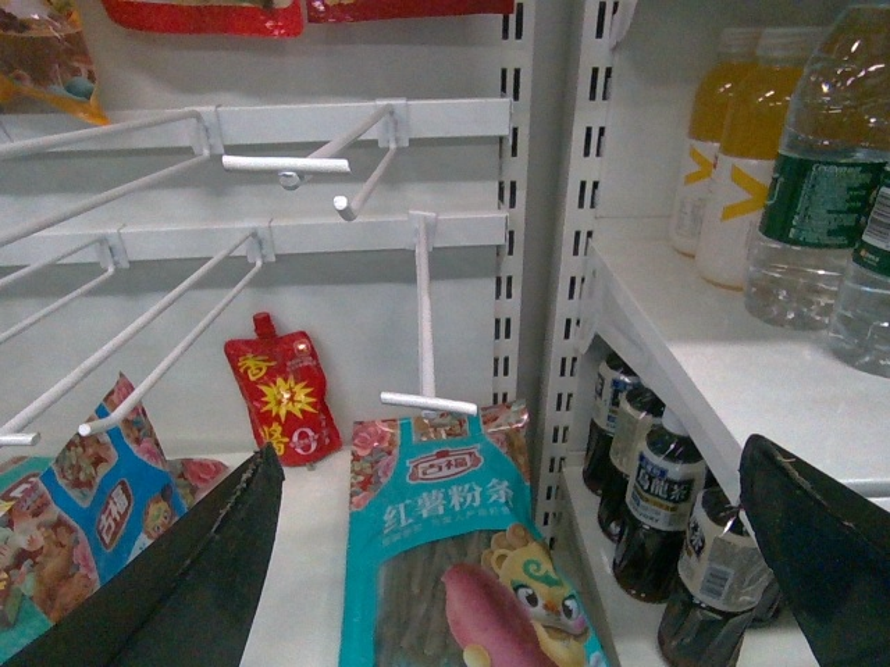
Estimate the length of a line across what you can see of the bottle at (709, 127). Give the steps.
True span ≈ 18.0 cm
Endpoints: (672, 244), (741, 28)
Span in the image = √((741 − 672)² + (244 − 28)²) = 227 px
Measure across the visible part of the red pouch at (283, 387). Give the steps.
True span ≈ 8.6 cm
Endpoints: (246, 401), (322, 374)
Span in the image = √((322 − 246)² + (401 − 374)²) = 81 px
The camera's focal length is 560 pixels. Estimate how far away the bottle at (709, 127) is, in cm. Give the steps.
Distance from the camera = focal length × true span / span in the image = 560 × 18.0 / 227 = 44.4 cm
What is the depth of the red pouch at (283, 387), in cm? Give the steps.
Distance from the camera = focal length × true span / span in the image = 560 × 8.6 / 81 = 59.5 cm
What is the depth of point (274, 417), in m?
0.600
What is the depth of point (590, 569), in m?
0.571
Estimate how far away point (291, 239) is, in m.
0.497
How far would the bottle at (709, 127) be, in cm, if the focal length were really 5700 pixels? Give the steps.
Distance from the camera = focal length × true span / span in the image = 5700 × 18.0 / 227 = 452.0 cm
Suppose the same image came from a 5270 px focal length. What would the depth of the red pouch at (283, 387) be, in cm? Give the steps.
Distance from the camera = focal length × true span / span in the image = 5270 × 8.6 / 81 = 559.5 cm
